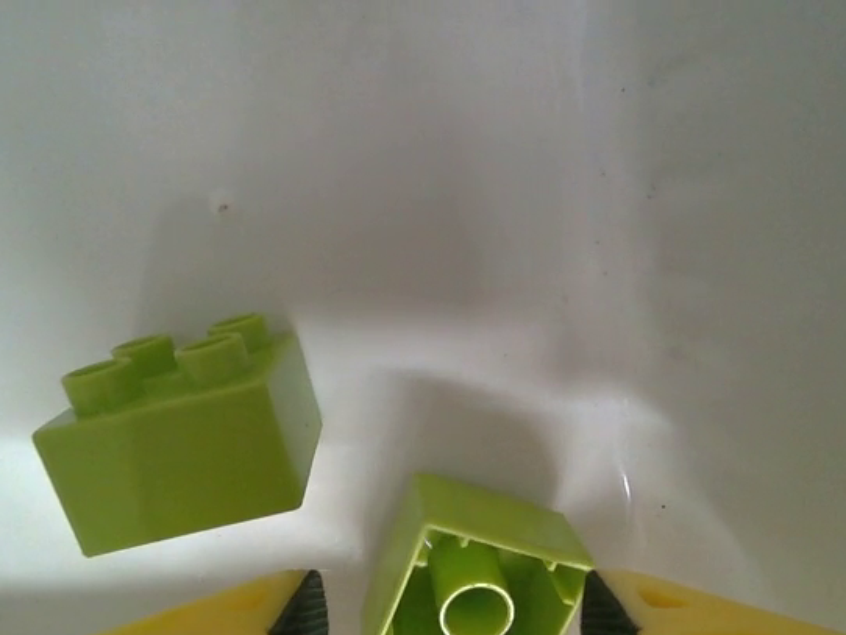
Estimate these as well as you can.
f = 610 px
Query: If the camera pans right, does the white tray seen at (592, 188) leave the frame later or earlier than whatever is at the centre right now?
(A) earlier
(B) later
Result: B
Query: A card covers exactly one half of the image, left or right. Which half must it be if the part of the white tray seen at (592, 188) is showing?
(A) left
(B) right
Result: A
